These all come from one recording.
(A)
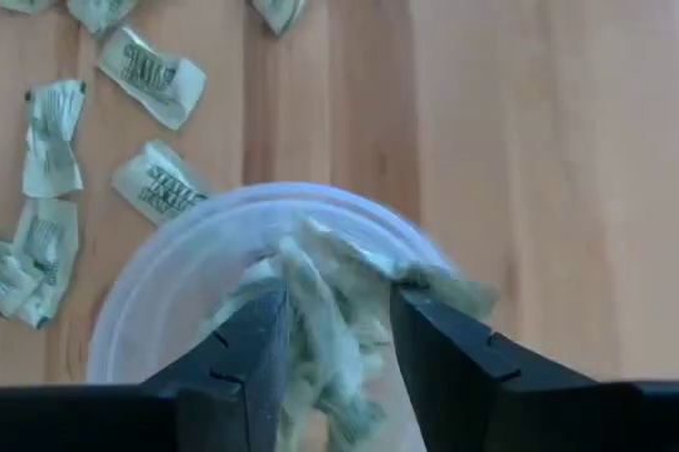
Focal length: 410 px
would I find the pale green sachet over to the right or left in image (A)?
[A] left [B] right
[A] left
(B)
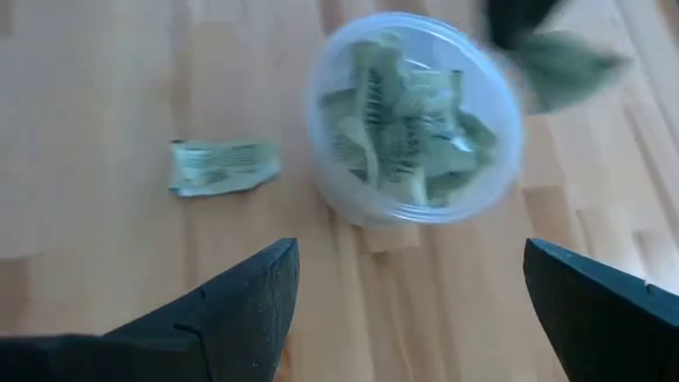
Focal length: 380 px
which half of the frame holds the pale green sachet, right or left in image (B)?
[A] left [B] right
[A] left
